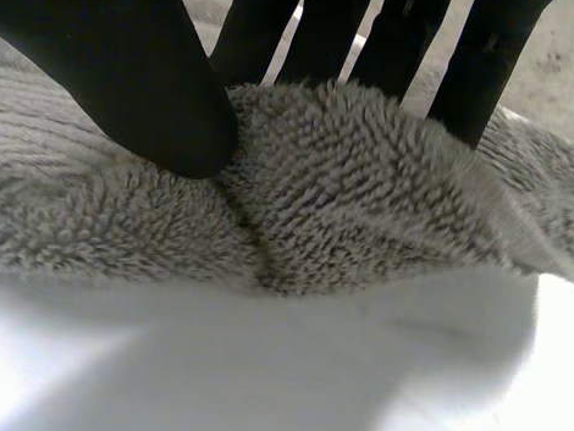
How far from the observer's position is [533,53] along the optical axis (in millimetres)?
564

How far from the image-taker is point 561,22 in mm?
540

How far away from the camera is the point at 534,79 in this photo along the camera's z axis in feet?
1.882

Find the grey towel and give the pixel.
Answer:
(360, 191)

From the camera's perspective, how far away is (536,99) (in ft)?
1.899
